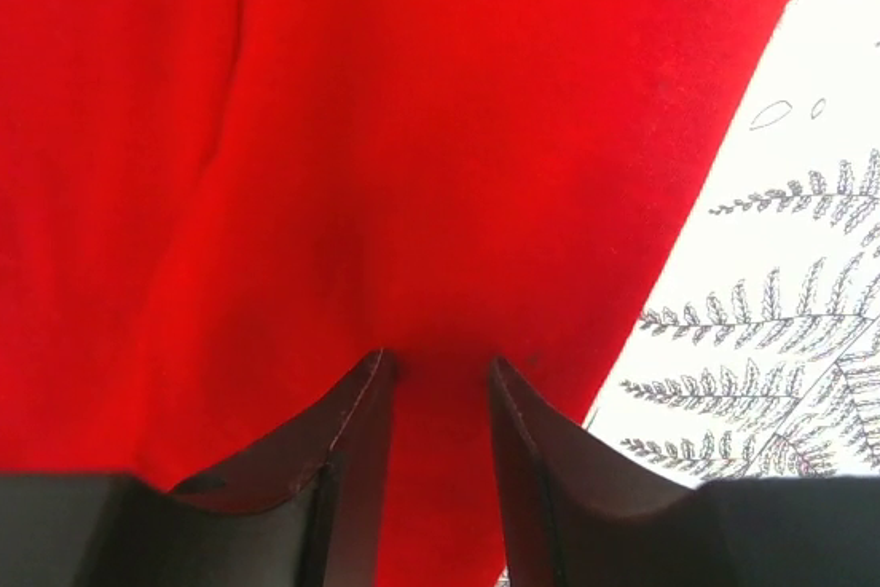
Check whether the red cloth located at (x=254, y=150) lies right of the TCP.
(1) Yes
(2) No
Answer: (2)
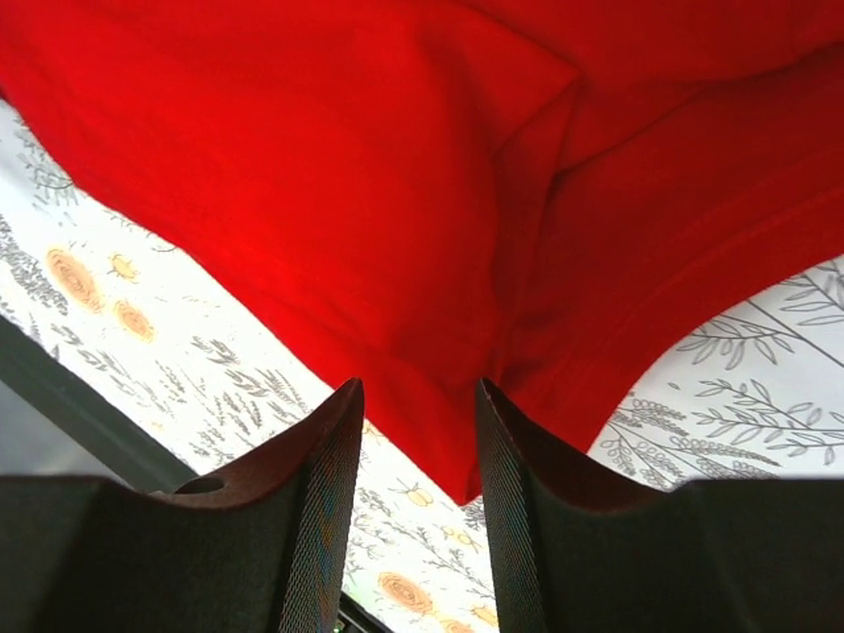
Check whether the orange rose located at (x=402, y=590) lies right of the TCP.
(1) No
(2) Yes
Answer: (1)
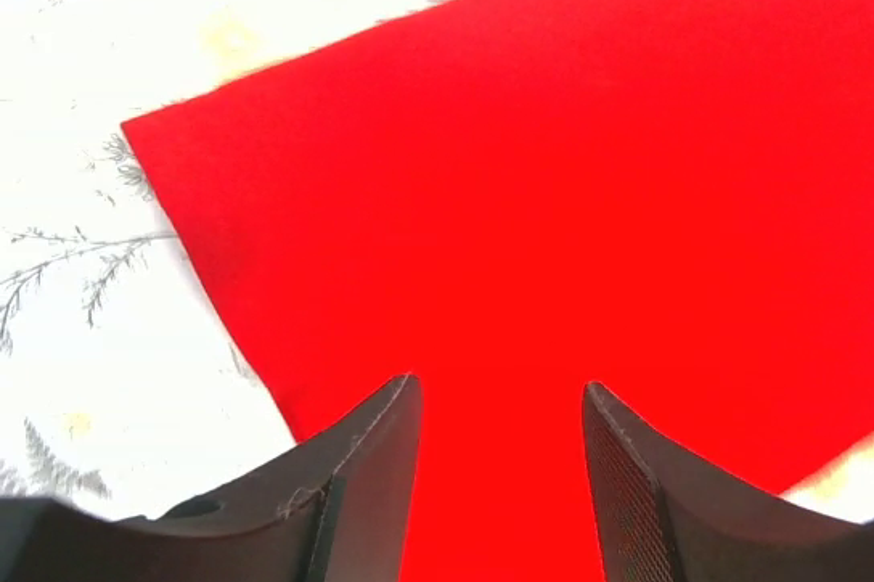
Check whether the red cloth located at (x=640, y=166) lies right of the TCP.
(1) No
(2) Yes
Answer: (2)
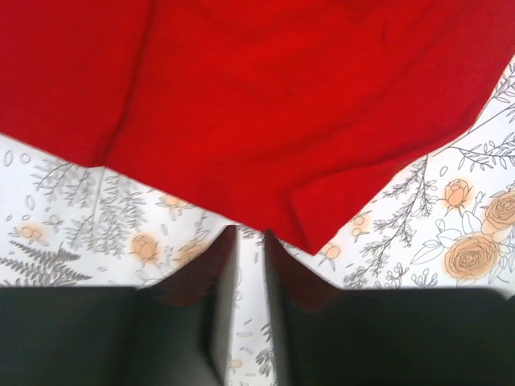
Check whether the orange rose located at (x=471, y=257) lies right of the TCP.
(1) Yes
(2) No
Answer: (1)
